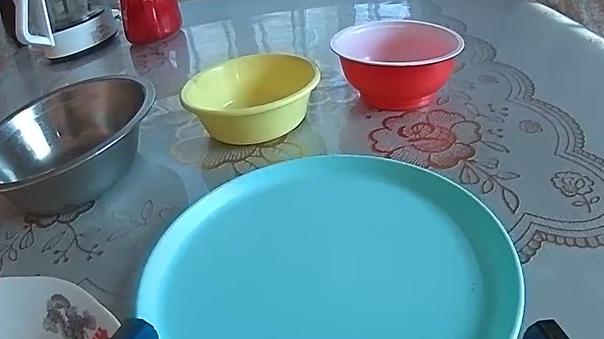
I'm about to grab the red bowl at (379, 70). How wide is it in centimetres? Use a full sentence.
The red bowl at (379, 70) measures 9.1 centimetres across.
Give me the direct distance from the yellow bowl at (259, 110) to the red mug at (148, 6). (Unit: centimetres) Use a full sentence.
The distance of the yellow bowl at (259, 110) from the red mug at (148, 6) is about 38.0 centimetres.
